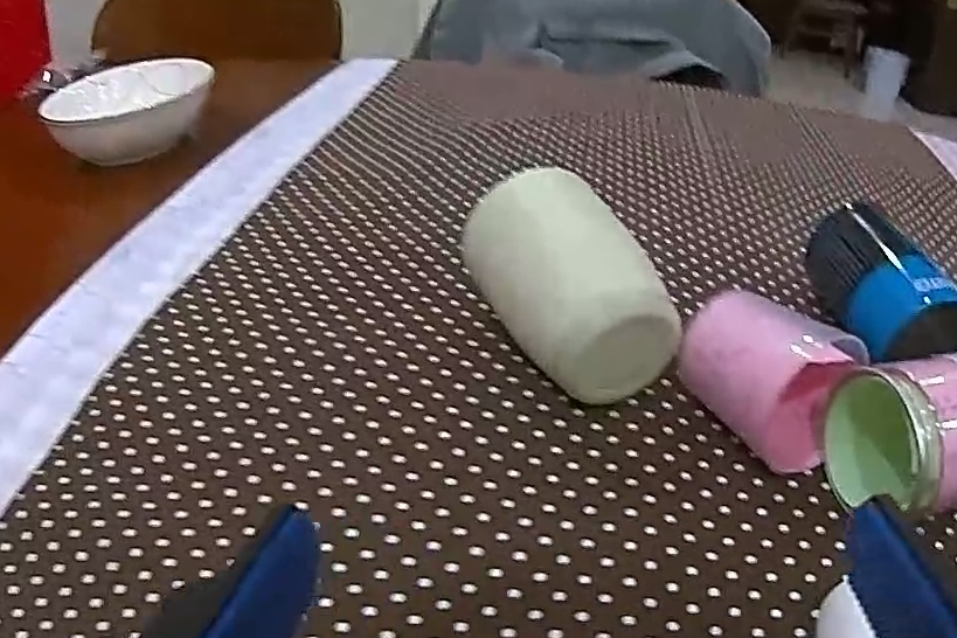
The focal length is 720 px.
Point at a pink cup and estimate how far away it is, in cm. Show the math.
Location: (757, 361)
Edge pixels: (681, 345), (824, 407)
Size in pixels = sqrt((824 - 681)^2 + (407 - 345)^2) = 156 px
Real size: about 6.9 cm
Distance from the camera = focal length * real size / size in pixels = 720 * 6.9 / 156 = 31.8 cm
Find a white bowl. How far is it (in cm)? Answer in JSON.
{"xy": [134, 130], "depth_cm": 49.7}
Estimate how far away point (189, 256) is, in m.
0.41
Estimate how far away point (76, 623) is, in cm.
20.0
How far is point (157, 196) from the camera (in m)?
0.48
